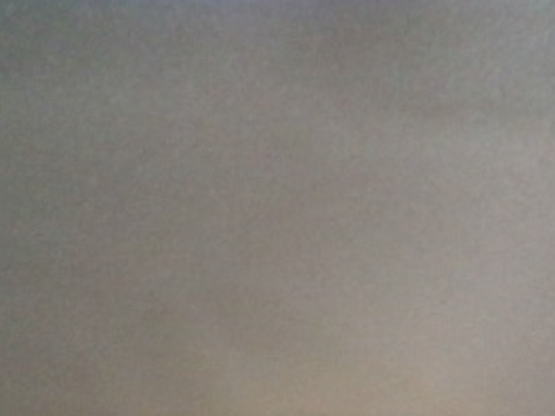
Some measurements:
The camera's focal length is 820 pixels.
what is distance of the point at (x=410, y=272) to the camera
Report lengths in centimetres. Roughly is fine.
Roughly 14 centimetres.

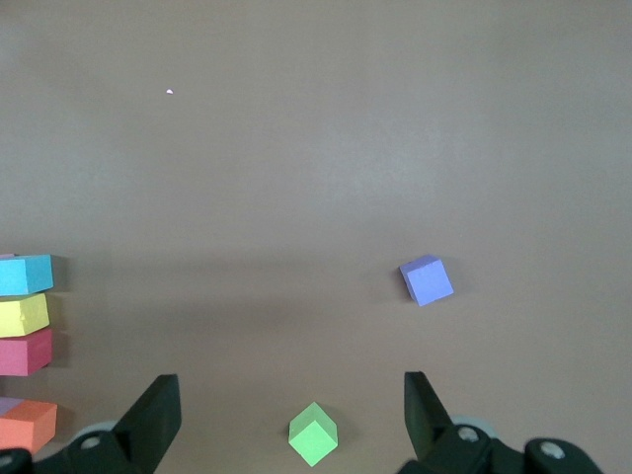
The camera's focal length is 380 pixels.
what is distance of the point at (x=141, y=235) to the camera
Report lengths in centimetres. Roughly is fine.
Roughly 66 centimetres.

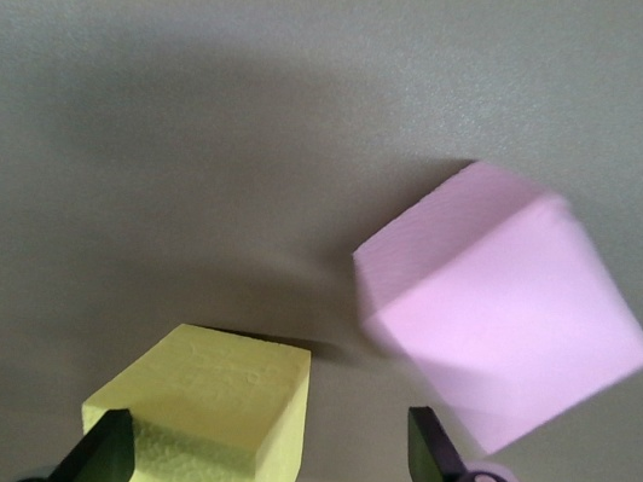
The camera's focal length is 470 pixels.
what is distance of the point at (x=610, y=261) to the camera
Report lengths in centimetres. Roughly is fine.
Roughly 19 centimetres.

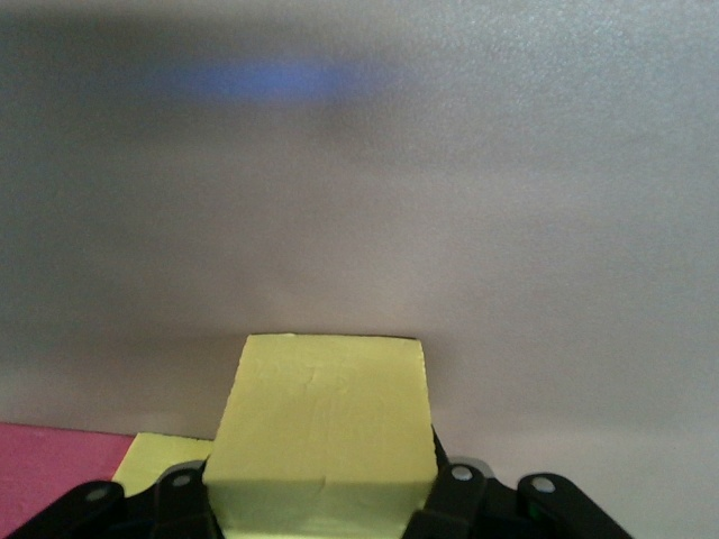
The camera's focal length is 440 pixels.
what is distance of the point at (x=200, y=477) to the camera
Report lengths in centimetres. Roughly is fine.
Roughly 11 centimetres.

